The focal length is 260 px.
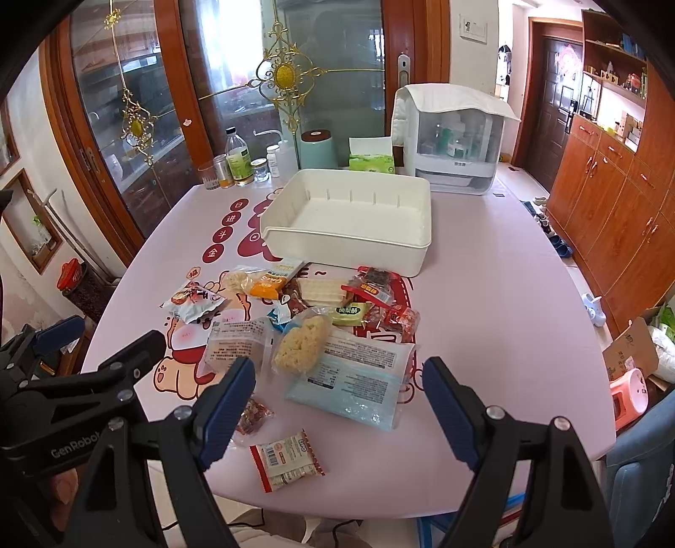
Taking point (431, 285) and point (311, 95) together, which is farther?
point (311, 95)

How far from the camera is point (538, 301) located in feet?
1.27

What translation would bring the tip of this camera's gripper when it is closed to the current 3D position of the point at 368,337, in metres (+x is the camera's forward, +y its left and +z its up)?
(0.250, -0.044, -0.034)

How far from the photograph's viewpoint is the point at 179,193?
88.2cm

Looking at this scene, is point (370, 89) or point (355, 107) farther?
point (355, 107)

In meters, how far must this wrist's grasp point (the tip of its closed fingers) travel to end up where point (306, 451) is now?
0.21

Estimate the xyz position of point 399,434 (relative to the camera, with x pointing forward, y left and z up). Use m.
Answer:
(0.285, -0.077, -0.183)

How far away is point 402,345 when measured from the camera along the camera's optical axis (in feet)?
1.12

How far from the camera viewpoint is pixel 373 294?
0.39 metres

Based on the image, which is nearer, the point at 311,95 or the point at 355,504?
the point at 355,504

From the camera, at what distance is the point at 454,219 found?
0.55m

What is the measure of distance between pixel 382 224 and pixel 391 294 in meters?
0.20

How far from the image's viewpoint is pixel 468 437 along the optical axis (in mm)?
67

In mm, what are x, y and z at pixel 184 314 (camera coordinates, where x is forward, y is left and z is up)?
(381, 259, -41)

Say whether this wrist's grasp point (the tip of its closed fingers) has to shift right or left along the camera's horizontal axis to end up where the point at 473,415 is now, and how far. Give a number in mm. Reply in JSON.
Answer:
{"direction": "right", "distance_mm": 45}

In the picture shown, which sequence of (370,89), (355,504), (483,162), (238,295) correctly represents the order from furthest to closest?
(370,89) → (483,162) → (238,295) → (355,504)

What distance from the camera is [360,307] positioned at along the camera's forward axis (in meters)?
0.39

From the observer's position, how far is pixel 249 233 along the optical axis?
0.56 m

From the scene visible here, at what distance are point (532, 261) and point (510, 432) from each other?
552 mm

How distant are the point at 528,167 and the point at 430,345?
327.1 centimetres

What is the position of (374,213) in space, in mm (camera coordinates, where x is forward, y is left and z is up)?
(570, -82, 177)

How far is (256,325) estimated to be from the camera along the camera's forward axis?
1.178ft

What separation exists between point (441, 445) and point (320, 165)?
2.303ft

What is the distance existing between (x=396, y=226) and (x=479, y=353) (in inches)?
12.40

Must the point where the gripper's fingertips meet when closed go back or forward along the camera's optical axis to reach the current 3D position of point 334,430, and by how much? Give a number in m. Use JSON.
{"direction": "forward", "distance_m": 0.168}

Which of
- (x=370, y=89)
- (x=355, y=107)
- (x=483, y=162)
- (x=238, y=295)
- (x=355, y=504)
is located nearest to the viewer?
(x=355, y=504)

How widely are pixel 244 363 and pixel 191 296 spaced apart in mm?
377
